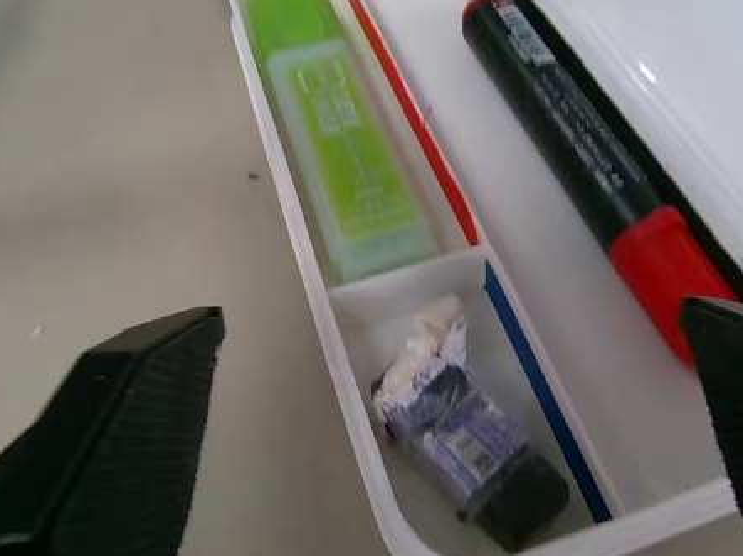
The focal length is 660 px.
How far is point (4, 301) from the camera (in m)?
0.163
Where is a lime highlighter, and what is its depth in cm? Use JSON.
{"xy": [374, 230], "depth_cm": 15.0}
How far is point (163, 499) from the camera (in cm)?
7.5
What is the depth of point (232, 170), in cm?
18.7
